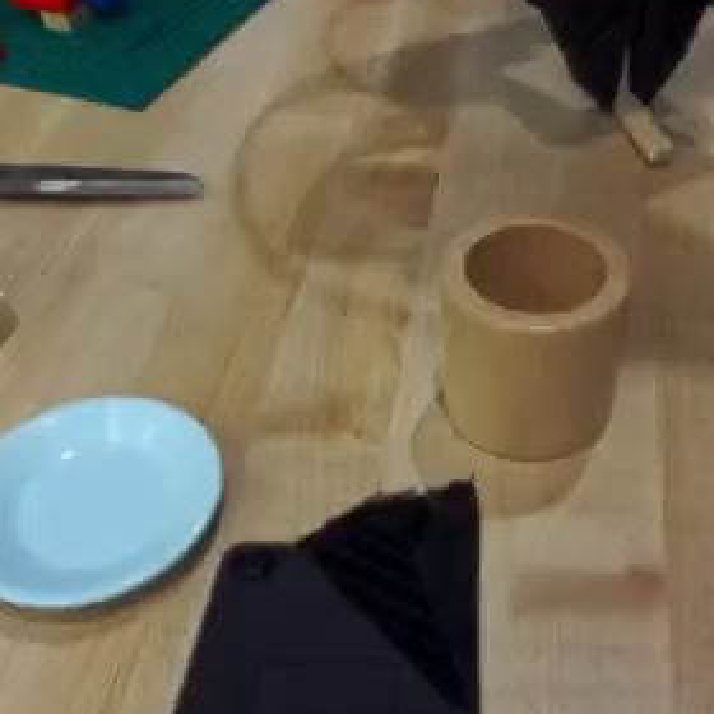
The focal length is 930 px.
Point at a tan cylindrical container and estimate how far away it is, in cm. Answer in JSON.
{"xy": [536, 279], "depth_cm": 30.6}
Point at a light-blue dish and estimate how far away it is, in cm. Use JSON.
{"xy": [85, 506], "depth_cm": 28.3}
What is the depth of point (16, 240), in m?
0.377
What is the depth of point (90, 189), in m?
0.393
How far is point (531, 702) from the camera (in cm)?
24.7
